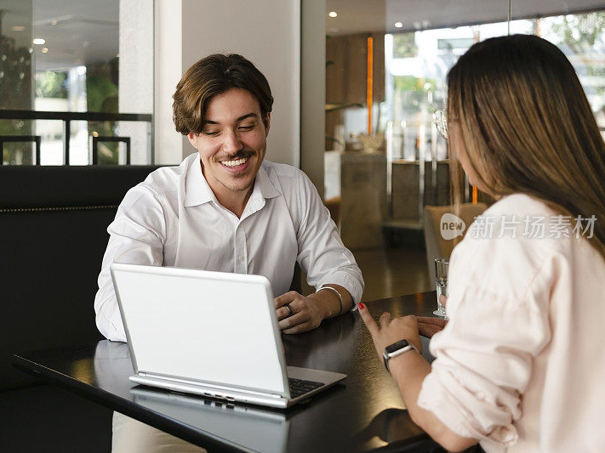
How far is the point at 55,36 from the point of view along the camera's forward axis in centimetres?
290

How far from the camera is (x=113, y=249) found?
1970 millimetres

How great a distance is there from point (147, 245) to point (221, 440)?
98cm

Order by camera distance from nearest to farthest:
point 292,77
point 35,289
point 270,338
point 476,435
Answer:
point 476,435 < point 270,338 < point 35,289 < point 292,77

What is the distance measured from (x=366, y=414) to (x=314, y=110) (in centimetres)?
263

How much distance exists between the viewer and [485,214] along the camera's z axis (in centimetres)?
107

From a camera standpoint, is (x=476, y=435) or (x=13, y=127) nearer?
(x=476, y=435)

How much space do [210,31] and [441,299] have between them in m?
1.80

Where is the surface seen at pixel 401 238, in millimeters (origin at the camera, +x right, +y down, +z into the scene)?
(450, 54, 3694)

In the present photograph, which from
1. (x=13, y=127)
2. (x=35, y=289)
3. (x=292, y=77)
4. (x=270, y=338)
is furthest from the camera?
(x=292, y=77)

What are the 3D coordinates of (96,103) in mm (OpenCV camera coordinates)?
(-781, -468, 3051)

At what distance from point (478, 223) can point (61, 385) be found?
838 mm

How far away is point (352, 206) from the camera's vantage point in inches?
147

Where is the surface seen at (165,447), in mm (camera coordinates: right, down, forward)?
(-311, 502, 1831)

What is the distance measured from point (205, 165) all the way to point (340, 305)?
0.54 m

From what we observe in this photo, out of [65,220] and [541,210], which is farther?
[65,220]

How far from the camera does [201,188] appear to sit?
2.18m

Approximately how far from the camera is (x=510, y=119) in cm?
105

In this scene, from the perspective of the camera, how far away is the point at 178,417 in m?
1.20

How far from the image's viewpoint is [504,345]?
959 mm

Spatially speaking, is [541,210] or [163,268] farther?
[163,268]

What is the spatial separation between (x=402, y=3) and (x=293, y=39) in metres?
0.50

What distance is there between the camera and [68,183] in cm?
245
